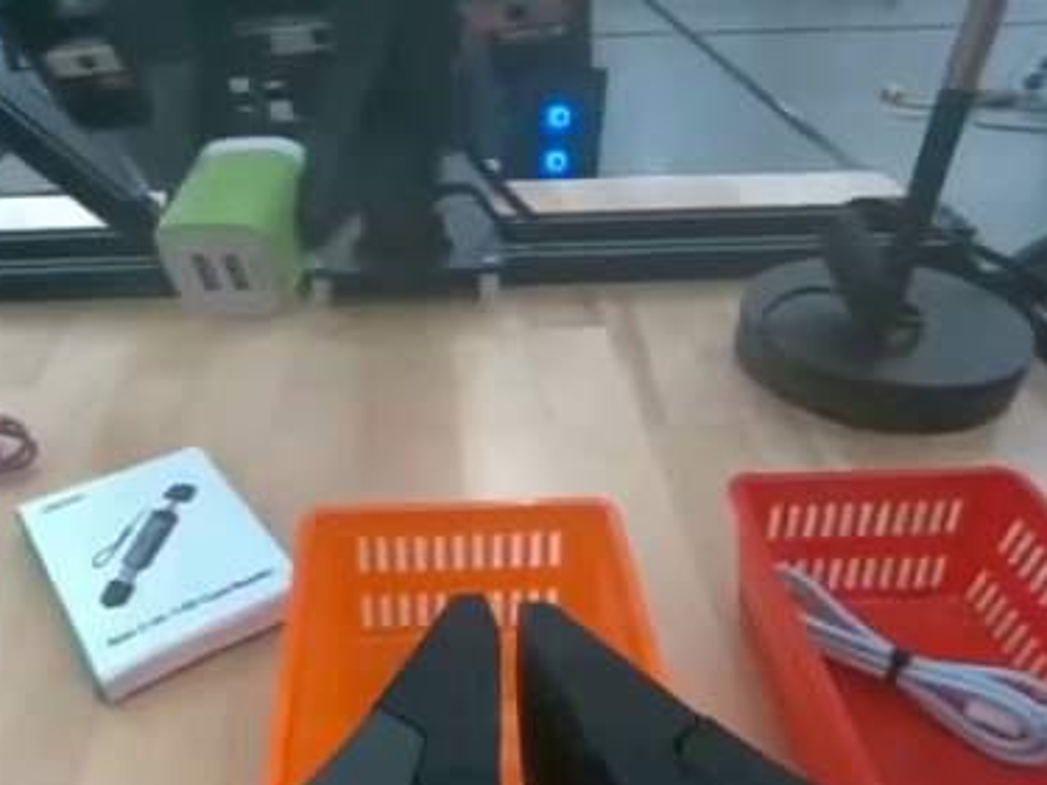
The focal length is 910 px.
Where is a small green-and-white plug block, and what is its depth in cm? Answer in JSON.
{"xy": [230, 238], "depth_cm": 24.2}
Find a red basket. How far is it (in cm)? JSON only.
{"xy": [942, 548], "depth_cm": 35.6}
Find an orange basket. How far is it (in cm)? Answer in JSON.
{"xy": [389, 560], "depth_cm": 33.5}
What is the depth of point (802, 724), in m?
0.29
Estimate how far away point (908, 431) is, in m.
0.46
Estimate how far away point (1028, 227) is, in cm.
281.9
